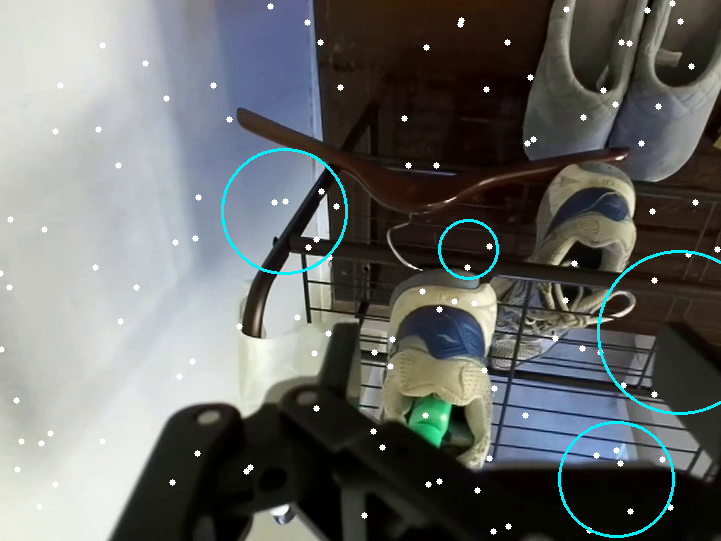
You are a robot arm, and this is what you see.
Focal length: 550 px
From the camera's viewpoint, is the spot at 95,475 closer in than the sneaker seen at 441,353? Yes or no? No.
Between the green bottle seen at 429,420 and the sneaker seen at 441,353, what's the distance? I get 4.6 centimeters.
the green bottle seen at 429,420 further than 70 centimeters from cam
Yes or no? No.
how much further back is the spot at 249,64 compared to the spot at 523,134 It's 38.3 centimeters farther away.
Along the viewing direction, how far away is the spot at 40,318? Close to 63.1 centimeters.
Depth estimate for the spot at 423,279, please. About 42.2 centimeters.
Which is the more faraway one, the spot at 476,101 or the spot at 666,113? The spot at 476,101 lies farther out.
